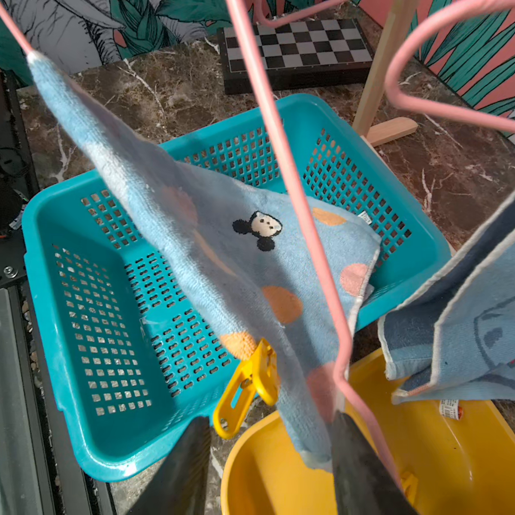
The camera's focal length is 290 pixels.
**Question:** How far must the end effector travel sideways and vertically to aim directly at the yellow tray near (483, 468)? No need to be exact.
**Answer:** Right 0.20 metres / down 0.19 metres.

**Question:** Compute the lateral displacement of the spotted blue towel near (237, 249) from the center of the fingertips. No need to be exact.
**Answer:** Left 0.03 metres.

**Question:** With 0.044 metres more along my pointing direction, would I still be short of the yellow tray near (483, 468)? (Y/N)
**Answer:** Y.

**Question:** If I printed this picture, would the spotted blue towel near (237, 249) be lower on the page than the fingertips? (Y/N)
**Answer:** N.

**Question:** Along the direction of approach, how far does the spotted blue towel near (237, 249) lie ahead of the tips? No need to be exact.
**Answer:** 0.18 metres.

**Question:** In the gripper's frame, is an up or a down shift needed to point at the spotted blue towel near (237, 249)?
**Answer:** Down.

